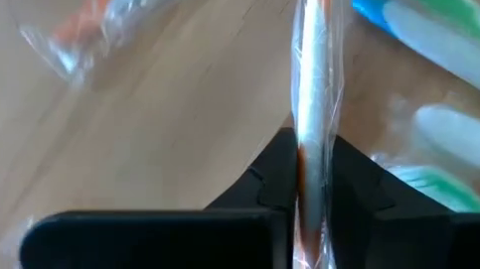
In the wrist camera image, does the gripper need to move up or down to point straight at the toothbrush @ (424, 35)?
up
How far forward, along the gripper's axis, is the toothbrush @ (424, 35) from the tips of the jaws in inches? Just the number.
0.6
In which direction and by how much should the end effector translate sideways to align with the toothbrush @ (424, 35) in inches? Just the number. Use signs: + is right.
+1.6
